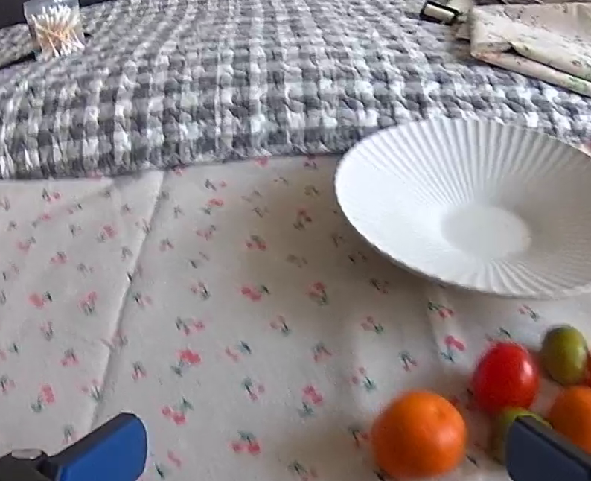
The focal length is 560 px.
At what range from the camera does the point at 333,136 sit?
0.47m

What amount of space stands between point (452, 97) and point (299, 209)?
188 millimetres

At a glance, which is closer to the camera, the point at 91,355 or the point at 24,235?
the point at 91,355

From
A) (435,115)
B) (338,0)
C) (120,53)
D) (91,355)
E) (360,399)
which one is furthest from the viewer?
(338,0)

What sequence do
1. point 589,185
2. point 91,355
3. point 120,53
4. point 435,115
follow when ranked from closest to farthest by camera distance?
point 91,355 → point 589,185 → point 435,115 → point 120,53

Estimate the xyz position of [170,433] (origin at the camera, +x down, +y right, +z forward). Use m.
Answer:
(0.099, -0.066, 0.270)

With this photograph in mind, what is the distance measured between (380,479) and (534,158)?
291 mm

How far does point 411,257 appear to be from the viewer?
325 millimetres

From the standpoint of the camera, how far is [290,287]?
35.3 centimetres

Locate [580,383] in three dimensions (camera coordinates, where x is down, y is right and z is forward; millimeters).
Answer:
(75, 154, 265)

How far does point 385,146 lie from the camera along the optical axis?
1.377ft

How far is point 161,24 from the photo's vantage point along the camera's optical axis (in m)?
0.69

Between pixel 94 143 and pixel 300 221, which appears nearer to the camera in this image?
pixel 300 221

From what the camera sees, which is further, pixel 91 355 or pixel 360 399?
pixel 91 355

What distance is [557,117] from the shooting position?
470 millimetres

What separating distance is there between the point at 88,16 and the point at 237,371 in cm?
72.0

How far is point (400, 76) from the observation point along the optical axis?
498mm

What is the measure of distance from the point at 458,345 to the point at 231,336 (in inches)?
5.23

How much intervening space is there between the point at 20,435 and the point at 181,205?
22.6 cm

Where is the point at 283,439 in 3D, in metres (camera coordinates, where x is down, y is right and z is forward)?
(0.099, -0.007, 0.264)

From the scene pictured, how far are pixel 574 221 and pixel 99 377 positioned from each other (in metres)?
0.33

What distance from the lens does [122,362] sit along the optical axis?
0.31 metres

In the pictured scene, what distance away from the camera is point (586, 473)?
0.09 metres
